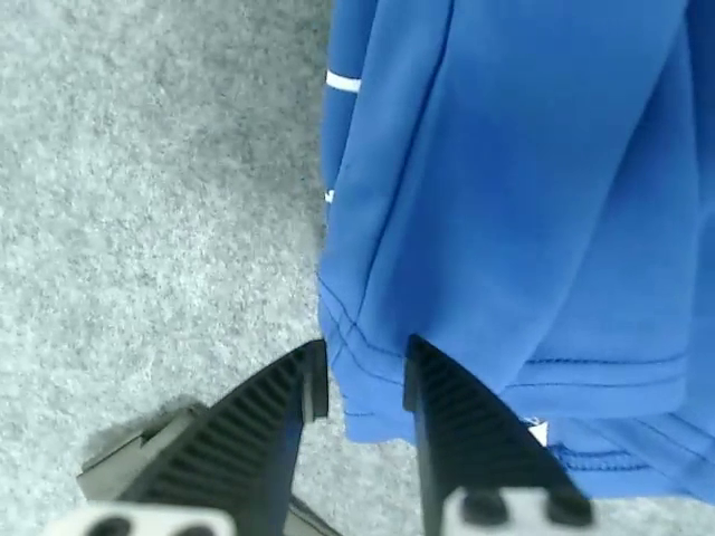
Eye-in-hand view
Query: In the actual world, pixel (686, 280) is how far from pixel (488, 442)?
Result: 3.3 inches.
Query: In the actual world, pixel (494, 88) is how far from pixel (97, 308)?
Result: 6.4 inches.
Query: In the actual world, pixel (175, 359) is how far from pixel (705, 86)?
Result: 7.5 inches.
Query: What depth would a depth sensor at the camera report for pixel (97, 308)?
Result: 7.7 inches.
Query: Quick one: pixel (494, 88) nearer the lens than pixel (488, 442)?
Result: No.
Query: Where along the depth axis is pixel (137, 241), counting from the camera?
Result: 7.2 inches.
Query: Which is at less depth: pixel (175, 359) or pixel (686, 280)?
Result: Pixel (686, 280).
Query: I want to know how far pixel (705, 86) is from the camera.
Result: 4.9 inches.
